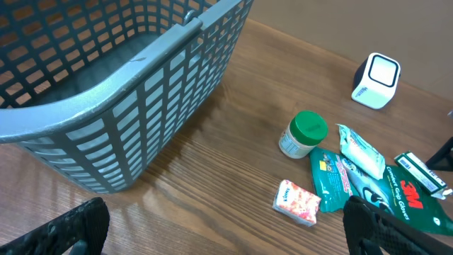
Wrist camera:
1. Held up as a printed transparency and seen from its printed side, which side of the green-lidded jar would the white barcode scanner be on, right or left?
right
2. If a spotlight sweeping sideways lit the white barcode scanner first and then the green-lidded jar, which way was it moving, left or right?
left
